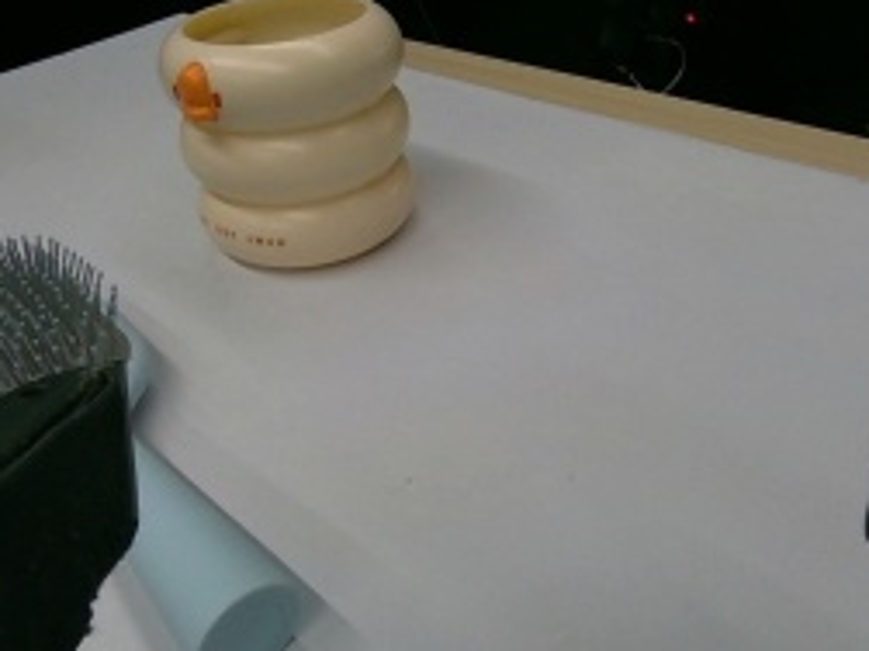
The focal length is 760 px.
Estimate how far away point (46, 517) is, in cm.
6.9
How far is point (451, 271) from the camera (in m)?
0.331
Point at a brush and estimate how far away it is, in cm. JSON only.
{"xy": [5, 320], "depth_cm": 28.3}
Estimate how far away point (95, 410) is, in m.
0.077
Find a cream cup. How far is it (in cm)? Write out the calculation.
Position in the image: (282, 60)
Endpoints: (165, 75), (402, 45)
Size in pixels = √((402 − 165)² + (75 − 45)²) = 239 px
True size ≈ 9.5 cm
Depth = focal length × true size / size in pixels = 760 × 9.5 / 239 = 30.2 cm
